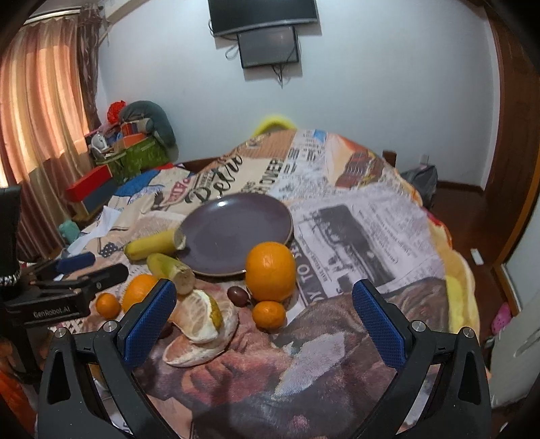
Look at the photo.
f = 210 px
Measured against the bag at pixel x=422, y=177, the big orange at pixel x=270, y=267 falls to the left in the image.
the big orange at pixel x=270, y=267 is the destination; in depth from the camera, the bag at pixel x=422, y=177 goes closer
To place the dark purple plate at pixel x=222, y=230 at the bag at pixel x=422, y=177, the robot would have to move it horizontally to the right in the image.
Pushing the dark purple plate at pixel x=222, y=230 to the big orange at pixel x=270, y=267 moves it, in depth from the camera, closer
